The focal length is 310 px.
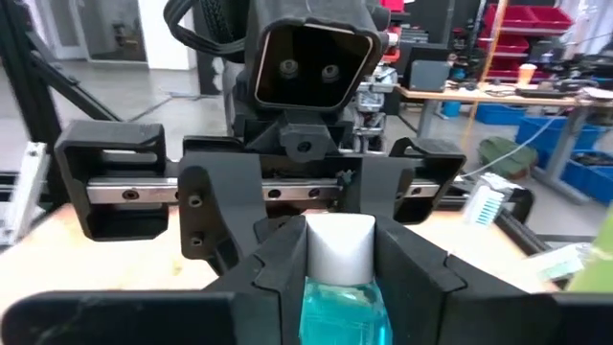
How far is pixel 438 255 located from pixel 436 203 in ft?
0.381

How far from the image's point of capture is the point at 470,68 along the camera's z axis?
252.3 centimetres

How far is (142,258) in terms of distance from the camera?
40.6cm

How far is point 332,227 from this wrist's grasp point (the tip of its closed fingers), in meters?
0.017

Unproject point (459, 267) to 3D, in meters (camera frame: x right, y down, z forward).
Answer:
(0.033, 0.020, 0.067)

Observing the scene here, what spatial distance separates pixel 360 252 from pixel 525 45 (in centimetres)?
510.8

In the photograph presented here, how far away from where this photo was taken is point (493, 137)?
9.412ft

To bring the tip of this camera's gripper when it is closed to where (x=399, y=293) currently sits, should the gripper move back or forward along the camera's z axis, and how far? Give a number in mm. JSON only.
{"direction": "back", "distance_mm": 30}

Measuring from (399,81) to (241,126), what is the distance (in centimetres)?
214.5

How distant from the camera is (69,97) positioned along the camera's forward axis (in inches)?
17.44

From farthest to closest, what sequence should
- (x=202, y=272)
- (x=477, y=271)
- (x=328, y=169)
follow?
(x=202, y=272), (x=328, y=169), (x=477, y=271)

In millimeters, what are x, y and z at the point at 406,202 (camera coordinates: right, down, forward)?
(60, 17, 189)

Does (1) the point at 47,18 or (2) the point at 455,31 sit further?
(1) the point at 47,18

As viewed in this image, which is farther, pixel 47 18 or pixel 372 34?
pixel 47 18

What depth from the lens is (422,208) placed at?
0.189 metres

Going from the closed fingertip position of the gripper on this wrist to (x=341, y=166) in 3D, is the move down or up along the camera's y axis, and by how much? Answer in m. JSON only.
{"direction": "up", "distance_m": 0.022}

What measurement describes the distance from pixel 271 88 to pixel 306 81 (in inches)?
0.63

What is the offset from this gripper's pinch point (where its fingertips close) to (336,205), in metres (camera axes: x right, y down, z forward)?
(0.004, -0.002, 0.049)

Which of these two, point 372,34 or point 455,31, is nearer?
point 372,34

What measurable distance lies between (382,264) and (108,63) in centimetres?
640.5

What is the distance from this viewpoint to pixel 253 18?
4.88 inches

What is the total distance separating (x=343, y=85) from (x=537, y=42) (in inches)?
199.85

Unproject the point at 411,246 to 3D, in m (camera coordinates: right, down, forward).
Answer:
(0.026, 0.018, 0.078)

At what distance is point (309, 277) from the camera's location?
0.096m

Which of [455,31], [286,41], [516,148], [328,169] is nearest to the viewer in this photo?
[286,41]

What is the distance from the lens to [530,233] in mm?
460

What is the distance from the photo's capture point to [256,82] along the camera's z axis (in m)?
0.132
